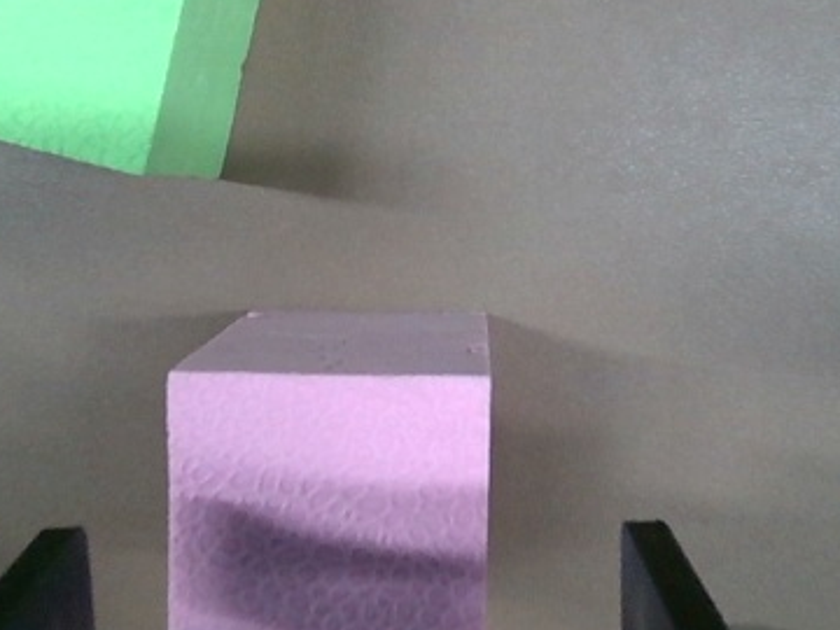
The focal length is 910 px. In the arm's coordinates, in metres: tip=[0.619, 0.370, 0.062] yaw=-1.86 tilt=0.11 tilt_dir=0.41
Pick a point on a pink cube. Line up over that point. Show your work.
Pink cube: pixel (332, 495)
Spot straight below the gripper: (364, 519)
Gap right in the picture ≈ -0.006 m
Gap up in the picture ≈ 0.005 m
Picture right, in the arm's axes = (cos(yaw), sin(yaw)) = (cos(-1.86), sin(-1.86)) = (-0.285, -0.958)
Picture up, in the arm's axes = (-sin(yaw), cos(yaw)) = (0.958, -0.285)
Move = gap right · picture right + gap up · picture up = -0.006 · (-0.285, -0.958) + 0.005 · (0.958, -0.285) = (0.006, 0.004) m
New position = tip + move = (0.619, 0.370) + (0.006, 0.004) = (0.625, 0.374) m
Length of the move = √(0.006² + 0.004²) = 0.007 m
Lined up before moving (within 0.02 m)? 0.007 < 0.02, so yes
